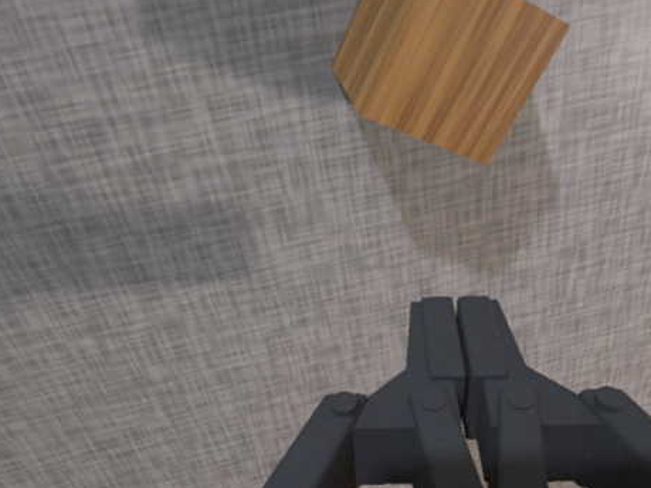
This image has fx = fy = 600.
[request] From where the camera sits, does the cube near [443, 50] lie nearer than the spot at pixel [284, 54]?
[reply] yes
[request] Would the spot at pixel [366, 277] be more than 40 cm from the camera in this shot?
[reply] no
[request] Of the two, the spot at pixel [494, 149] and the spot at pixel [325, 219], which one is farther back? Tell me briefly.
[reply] Looks like the spot at pixel [325, 219].
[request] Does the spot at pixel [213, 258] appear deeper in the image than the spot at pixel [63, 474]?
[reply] no
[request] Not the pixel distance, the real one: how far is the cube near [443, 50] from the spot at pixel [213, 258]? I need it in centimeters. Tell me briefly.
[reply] Around 7.8 cm.
